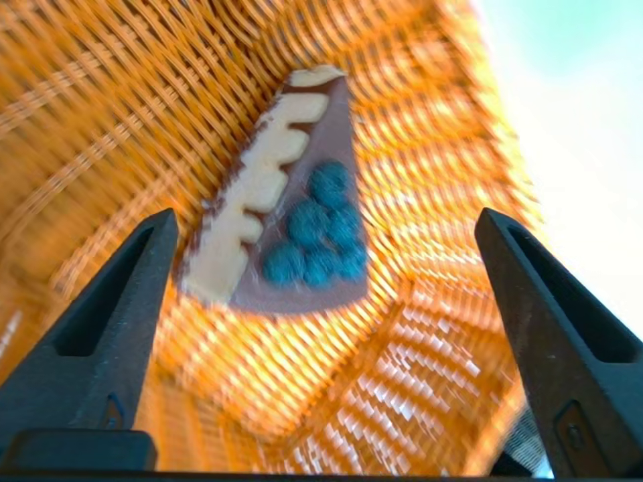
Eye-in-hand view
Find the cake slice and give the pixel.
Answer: x=284, y=221
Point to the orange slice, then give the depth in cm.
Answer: I don't see an orange slice.
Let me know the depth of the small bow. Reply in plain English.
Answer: I don't see any small bow in this image.
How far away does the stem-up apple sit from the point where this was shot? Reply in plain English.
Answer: I don't see a stem-up apple.
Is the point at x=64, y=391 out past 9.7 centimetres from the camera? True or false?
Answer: False.
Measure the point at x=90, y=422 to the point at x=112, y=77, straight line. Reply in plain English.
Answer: Best guess: 12.4 centimetres.
